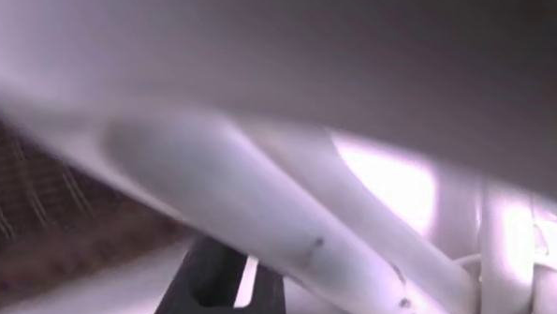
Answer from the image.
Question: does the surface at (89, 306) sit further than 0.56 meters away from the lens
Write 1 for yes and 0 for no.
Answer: 0

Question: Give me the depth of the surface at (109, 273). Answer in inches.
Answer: 9.4 inches

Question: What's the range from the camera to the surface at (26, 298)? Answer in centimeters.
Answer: 24.1 centimeters

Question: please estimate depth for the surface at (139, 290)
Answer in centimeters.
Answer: 33.6 centimeters

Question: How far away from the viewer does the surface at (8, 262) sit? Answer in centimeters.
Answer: 24.8 centimeters

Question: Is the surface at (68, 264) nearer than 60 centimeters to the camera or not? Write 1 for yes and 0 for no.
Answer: 1

